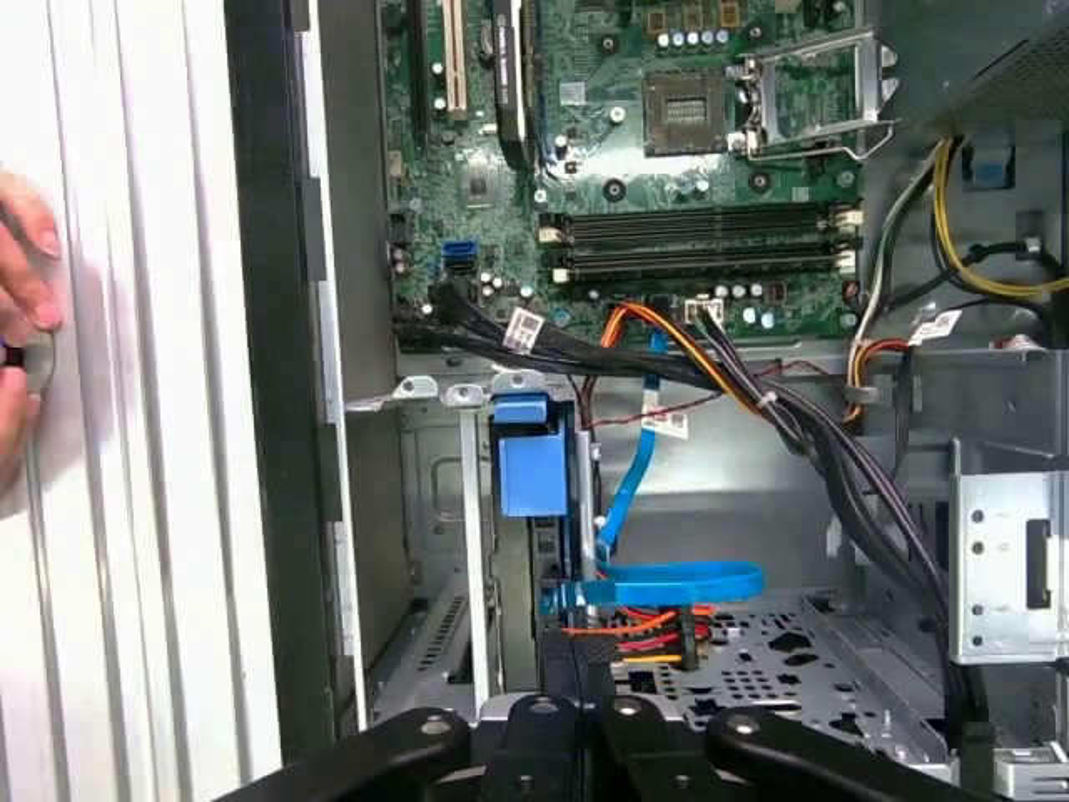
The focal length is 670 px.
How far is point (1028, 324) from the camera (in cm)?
34.0
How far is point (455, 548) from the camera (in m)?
0.380
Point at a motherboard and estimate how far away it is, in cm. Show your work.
Position in the image: (588, 159)
Endpoints: (388, 171), (859, 171)
Apparent size = 859 - 388 = 471 px
Physical size ~ 24.8 cm
Depth = focal length * physical size / apparent size = 670 * 24.8 / 471 = 35.3 cm
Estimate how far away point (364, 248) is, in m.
0.315
